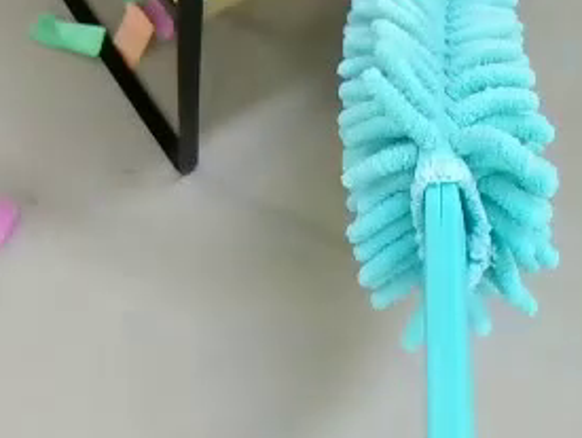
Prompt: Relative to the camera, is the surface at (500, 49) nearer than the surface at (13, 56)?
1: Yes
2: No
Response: 1

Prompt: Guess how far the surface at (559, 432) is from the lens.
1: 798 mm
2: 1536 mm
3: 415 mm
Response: 3

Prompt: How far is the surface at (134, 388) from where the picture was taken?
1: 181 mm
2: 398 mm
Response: 2

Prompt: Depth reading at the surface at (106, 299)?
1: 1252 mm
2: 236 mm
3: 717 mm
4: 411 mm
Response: 4

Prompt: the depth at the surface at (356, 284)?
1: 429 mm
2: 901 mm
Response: 1

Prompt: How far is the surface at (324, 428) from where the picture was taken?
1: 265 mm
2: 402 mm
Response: 2

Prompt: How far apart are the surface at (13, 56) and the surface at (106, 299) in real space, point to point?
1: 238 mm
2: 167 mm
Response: 2

